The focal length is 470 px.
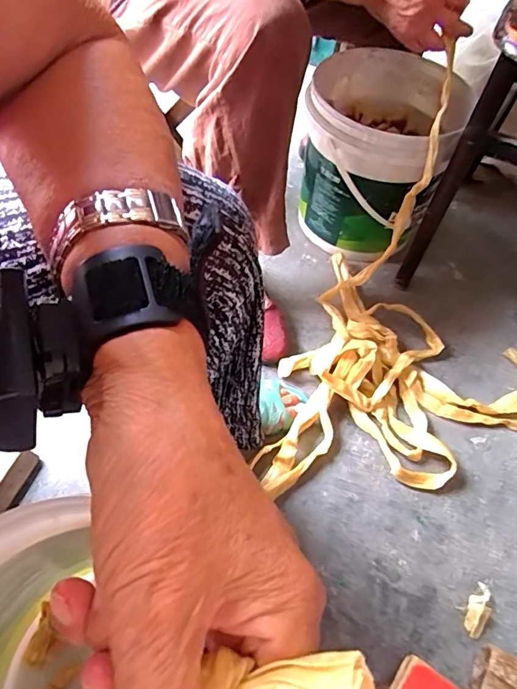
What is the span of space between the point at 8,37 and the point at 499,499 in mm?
712

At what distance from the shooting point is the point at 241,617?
13.0cm

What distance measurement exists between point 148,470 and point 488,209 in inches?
41.15

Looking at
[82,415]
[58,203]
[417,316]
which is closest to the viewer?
[58,203]

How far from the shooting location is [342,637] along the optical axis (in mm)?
541

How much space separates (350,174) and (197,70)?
300 mm

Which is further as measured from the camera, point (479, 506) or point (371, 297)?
point (371, 297)

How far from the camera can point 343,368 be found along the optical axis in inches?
26.62

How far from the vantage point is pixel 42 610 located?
499 millimetres

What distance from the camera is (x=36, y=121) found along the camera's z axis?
0.203m

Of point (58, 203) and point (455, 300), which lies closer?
point (58, 203)

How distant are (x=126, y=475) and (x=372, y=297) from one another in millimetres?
748

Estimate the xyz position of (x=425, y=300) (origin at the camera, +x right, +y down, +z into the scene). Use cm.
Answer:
(29.0, -7.7, 81.4)

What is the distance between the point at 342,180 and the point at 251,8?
1.125 feet

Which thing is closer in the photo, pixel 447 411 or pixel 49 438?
pixel 49 438

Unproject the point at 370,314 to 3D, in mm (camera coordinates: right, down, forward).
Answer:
(185, -49, 770)

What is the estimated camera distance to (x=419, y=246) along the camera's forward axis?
784mm

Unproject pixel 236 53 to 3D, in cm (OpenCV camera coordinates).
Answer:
(-2.1, -26.8, 43.1)

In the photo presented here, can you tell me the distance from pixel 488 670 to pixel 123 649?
0.443 feet

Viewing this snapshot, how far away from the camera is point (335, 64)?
79.0 centimetres

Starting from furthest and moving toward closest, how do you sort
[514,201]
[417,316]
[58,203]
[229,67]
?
[514,201] > [417,316] > [229,67] > [58,203]

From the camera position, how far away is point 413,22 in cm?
50.9

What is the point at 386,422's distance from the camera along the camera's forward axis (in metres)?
0.681
